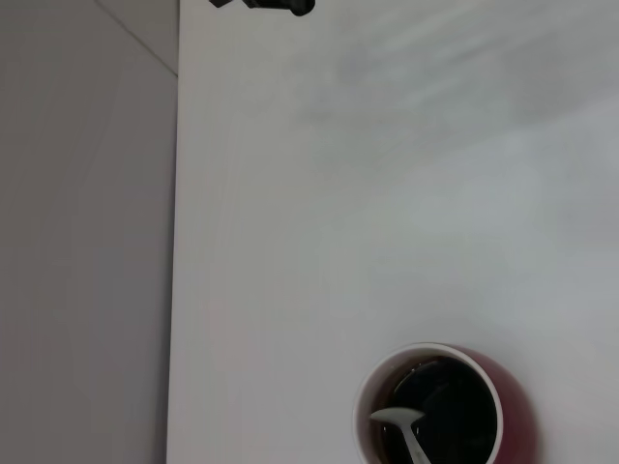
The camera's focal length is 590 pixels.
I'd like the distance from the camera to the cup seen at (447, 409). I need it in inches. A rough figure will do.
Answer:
Approximately 15in
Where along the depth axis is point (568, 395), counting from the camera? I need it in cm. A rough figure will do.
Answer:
Approximately 35cm
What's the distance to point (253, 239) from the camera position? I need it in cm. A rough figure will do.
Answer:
Approximately 51cm
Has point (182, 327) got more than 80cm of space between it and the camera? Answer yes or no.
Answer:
No
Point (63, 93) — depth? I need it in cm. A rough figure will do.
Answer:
Approximately 52cm
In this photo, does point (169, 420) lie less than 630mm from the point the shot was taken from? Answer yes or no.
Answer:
Yes
